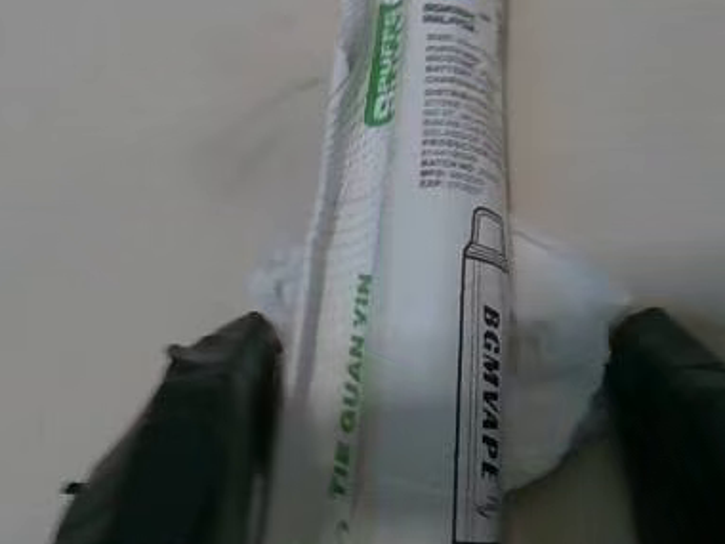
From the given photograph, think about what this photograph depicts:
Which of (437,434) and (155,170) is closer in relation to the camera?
(437,434)

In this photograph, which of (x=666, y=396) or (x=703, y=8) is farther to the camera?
(x=703, y=8)

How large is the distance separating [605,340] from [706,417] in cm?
2.6

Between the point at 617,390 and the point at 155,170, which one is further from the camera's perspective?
the point at 155,170

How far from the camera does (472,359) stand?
9.3cm

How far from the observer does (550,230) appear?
109 mm

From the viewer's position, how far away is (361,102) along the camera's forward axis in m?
0.111

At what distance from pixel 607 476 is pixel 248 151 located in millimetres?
70

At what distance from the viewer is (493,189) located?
0.338 ft

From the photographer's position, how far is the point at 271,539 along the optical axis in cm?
9.3

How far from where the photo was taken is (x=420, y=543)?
8.5cm

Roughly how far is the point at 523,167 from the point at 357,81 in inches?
1.07

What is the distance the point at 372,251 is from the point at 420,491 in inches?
1.21

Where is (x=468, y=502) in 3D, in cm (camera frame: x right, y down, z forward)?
(1.2, 2.5, 8.7)

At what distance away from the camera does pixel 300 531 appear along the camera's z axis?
91mm

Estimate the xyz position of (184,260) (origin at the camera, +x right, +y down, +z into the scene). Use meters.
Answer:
(-0.027, -0.002, 0.119)

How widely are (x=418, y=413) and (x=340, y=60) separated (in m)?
0.054

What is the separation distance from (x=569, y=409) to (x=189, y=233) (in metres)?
0.061

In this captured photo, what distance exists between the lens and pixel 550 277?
106 millimetres

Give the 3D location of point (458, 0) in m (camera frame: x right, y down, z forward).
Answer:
(0.014, -0.040, 0.112)

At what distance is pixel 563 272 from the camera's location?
0.106m
